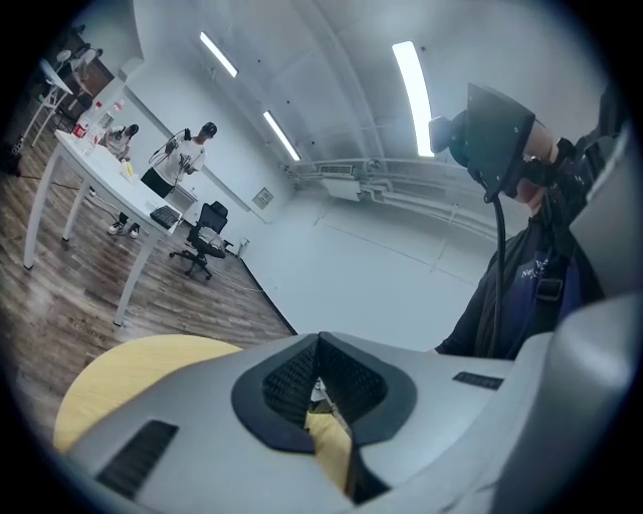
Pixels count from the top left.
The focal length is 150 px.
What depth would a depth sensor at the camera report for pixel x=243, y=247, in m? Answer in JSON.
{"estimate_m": 5.60}
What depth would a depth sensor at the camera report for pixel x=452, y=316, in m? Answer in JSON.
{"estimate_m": 2.02}
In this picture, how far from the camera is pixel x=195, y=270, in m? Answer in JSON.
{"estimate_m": 2.39}
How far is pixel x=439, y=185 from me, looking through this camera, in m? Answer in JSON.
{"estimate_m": 2.56}
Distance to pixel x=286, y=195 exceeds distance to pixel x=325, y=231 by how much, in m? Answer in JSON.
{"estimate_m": 1.72}
